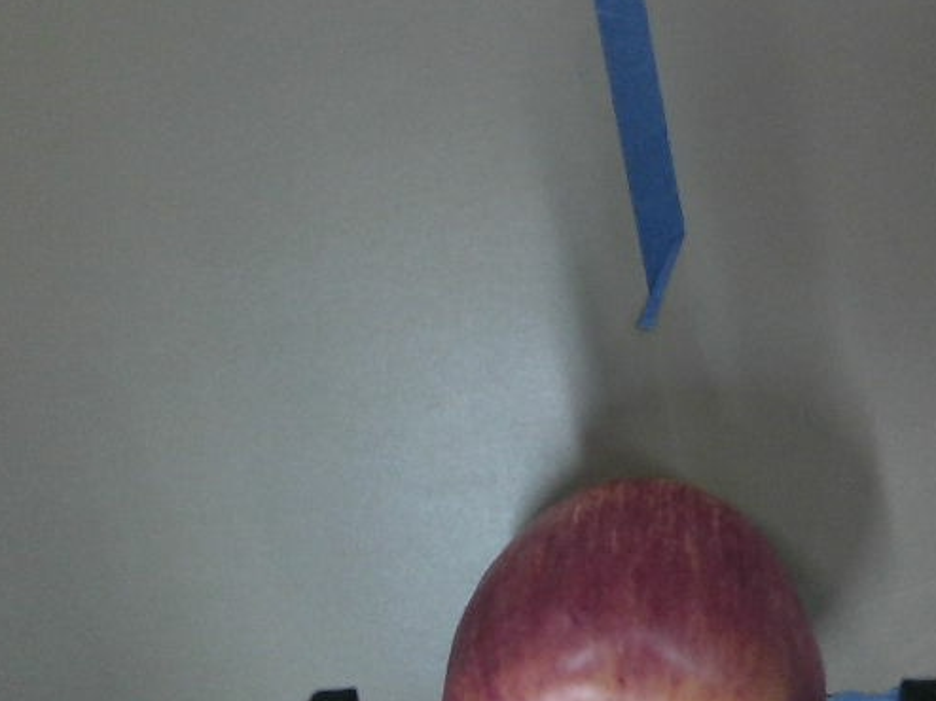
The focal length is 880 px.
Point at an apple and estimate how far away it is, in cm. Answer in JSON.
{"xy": [633, 694], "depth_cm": 15.8}
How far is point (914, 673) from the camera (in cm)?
20.3
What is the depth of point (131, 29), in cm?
19.8
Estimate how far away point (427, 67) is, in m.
0.187
